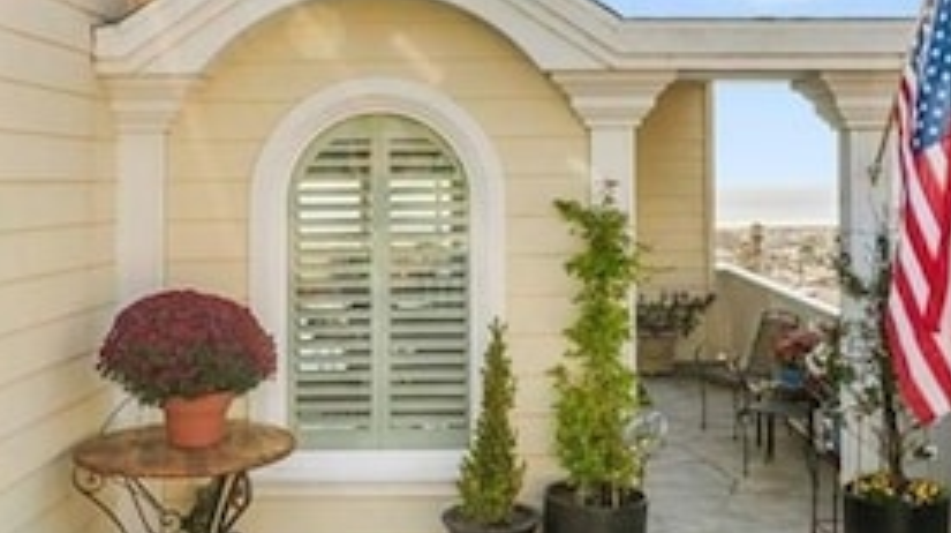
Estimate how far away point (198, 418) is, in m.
4.920
